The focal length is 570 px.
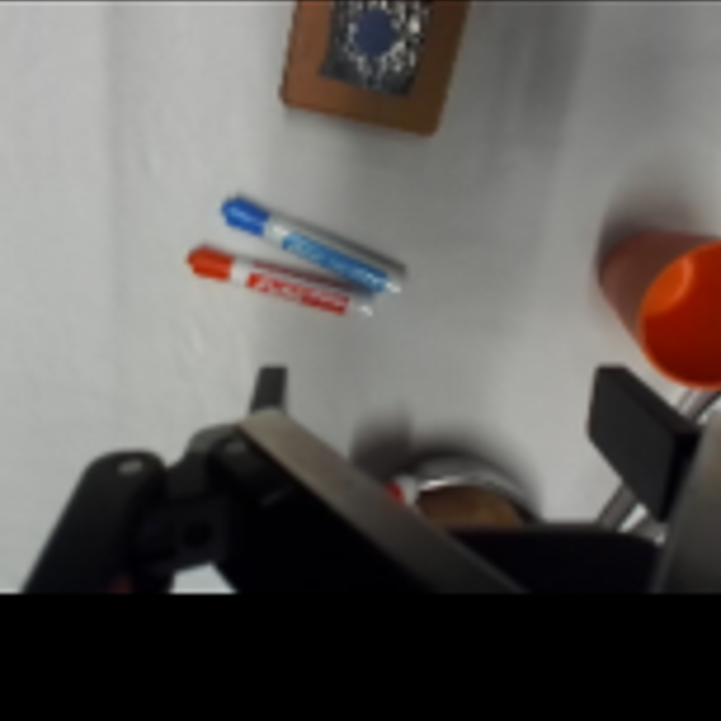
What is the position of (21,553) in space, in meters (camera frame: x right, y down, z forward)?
(-0.282, 0.160, 0.475)

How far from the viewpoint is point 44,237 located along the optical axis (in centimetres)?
36.8

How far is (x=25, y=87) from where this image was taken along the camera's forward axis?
13.00 inches

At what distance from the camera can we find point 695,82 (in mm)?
330

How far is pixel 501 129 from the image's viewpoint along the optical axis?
1.118 ft

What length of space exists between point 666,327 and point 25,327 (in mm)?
434

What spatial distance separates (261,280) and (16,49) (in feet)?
0.678

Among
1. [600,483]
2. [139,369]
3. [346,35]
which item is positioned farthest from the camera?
[600,483]

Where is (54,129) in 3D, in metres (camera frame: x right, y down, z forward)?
(-0.195, -0.147, 0.340)

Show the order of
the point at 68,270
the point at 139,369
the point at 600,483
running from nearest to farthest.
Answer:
the point at 68,270, the point at 139,369, the point at 600,483

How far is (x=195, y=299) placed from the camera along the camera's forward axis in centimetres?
38.5

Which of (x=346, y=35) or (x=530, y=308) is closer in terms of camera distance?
(x=346, y=35)

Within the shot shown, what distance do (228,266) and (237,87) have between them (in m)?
0.112

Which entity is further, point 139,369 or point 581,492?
point 581,492

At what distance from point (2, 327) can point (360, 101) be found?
0.979 feet

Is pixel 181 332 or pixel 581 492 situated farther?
pixel 581 492

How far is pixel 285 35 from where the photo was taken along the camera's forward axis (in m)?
0.319

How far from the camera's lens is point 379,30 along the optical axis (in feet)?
0.938

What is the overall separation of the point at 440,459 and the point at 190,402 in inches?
7.34

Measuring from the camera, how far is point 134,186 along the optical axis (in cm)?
35.5

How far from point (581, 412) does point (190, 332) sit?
0.919 ft

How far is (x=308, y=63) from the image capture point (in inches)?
11.56

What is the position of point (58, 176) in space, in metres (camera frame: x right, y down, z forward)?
(-0.197, -0.120, 0.352)
